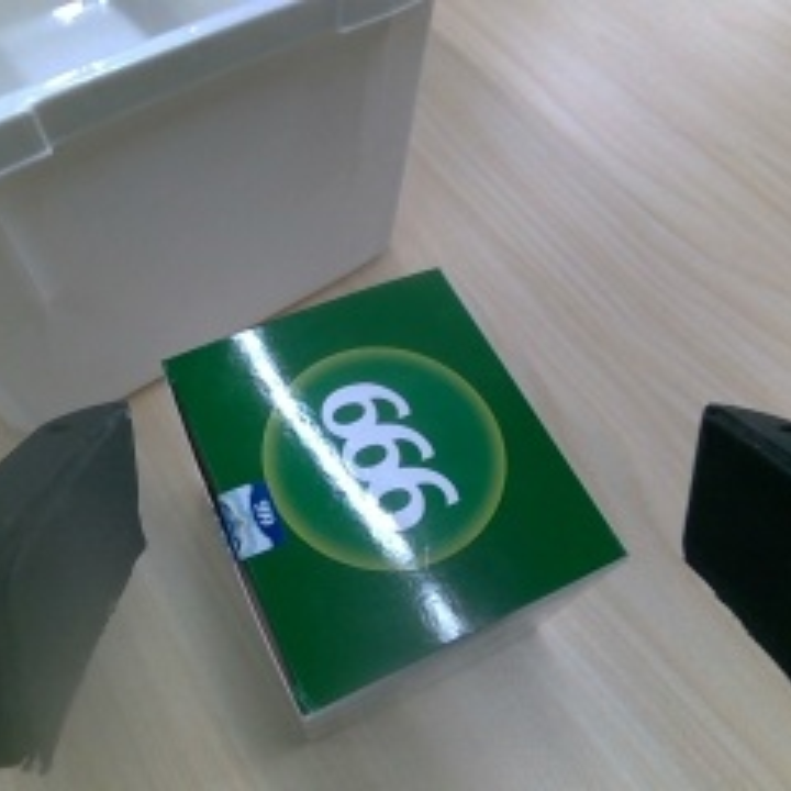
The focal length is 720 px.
### Can I get the width of the box at (413,522), in centimeters? A rough figure will do. Return JSON.
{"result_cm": 7}

### From this vantage point, how far off is the box at (413,522), in centimeters? A rough figure will do. Return JSON.
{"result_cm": 15}

